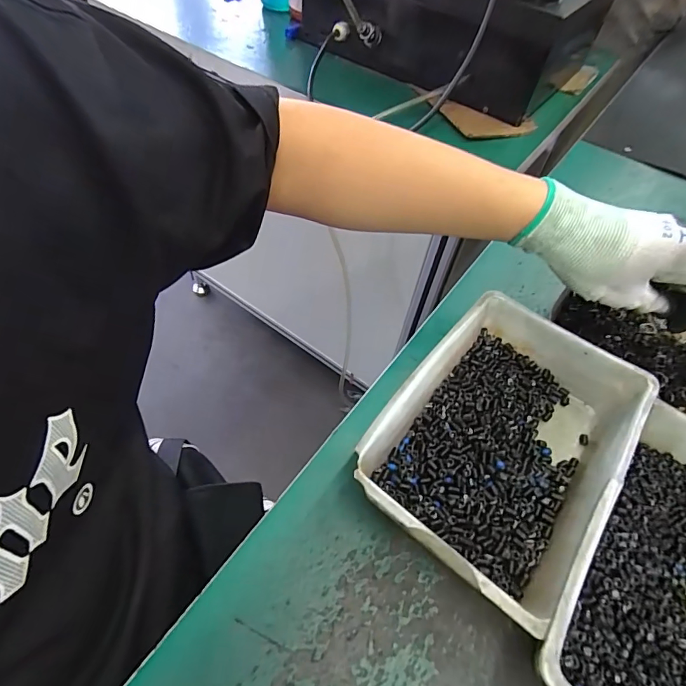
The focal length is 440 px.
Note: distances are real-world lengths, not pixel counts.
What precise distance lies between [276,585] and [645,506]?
0.811 feet

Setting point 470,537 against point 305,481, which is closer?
point 470,537

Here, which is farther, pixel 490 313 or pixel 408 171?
pixel 490 313

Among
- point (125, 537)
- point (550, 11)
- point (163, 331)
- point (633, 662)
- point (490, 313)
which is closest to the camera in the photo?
point (633, 662)

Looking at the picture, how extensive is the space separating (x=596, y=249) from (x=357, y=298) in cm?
63.2

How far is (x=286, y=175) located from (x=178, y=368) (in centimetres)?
92.4

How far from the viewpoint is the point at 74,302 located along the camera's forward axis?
0.22 meters

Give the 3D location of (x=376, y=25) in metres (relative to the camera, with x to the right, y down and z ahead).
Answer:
(0.048, -0.452, 0.624)

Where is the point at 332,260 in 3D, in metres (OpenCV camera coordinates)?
(-0.023, -0.182, 0.960)

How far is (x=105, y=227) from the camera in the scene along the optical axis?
21.9cm

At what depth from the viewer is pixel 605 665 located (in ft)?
0.79

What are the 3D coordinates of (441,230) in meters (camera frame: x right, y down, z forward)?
(0.080, -0.090, 0.353)

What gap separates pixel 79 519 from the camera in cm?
27.9

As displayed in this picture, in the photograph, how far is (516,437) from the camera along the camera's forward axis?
1.081 feet

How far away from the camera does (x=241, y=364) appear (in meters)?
1.16

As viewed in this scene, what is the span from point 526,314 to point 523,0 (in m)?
0.41

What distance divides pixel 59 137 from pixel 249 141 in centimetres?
10.8

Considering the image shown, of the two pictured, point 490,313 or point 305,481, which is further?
point 490,313

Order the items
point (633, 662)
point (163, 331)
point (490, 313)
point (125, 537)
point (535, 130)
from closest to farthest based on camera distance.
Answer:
point (633, 662), point (125, 537), point (490, 313), point (535, 130), point (163, 331)

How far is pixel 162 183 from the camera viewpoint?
0.784ft

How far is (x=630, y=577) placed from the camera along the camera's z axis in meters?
0.27

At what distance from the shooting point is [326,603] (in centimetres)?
26.7

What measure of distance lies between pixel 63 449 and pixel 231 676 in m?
0.16
